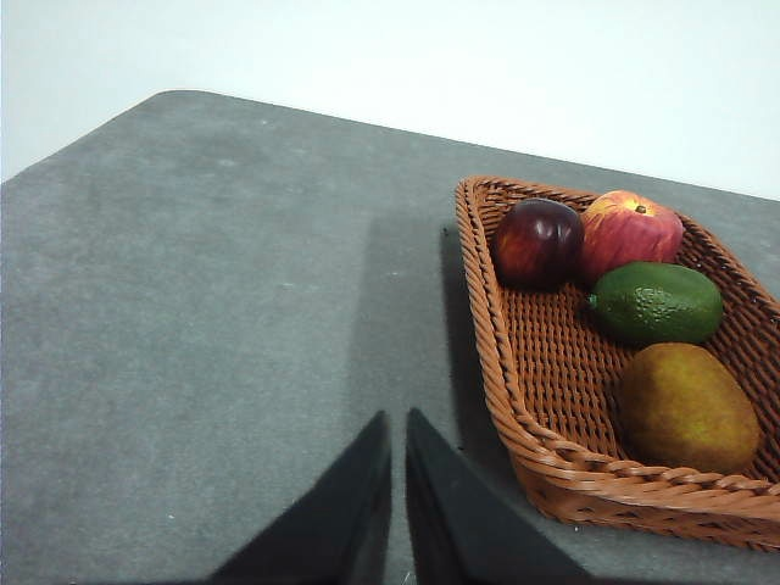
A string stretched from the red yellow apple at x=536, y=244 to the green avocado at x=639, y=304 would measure 7.3 centimetres.
